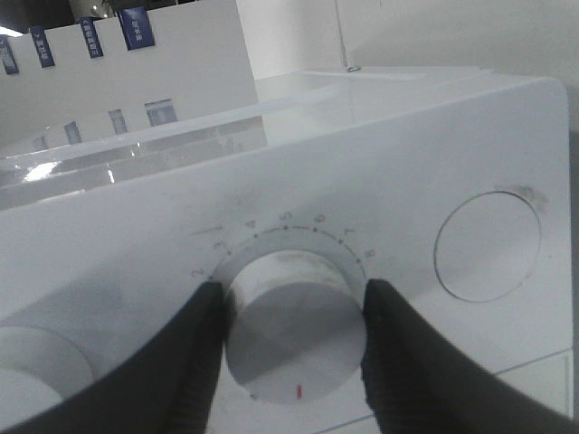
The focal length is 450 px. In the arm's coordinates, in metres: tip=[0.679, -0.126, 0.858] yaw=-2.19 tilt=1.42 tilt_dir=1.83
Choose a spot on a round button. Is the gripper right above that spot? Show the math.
Round button: pixel (488, 247)
Where the gripper would land: (290, 317)
Gap right in the picture ≈ -0.007 m, ignoring height (the point only appears right of the landing spot because of the viewpoint)
Gap up in the picture ≈ -0.009 m, ignoring height (the point only appears above the landing spot because of the viewpoint)
Picture right, in the arm's axes = (cos(yaw), sin(yaw)) = (cos(-2.19), sin(-2.19)) = (-0.580, -0.814)
Picture up, in the arm's axes = (-sin(yaw), cos(yaw)) = (0.814, -0.580)
Move = gap right × picture right + gap up × picture up = -0.007 × (-0.580, -0.814) + (-0.009) × (0.814, -0.580) = (-0.003, 0.011) m
Target = tip + move = (0.679, -0.126) + (-0.003, 0.011) = (0.676, -0.115) m
Distance to move = √((-0.003)² + 0.011²) = 0.011 m
Lined up (within 0.02 m)? 0.011 < 0.02, so yes
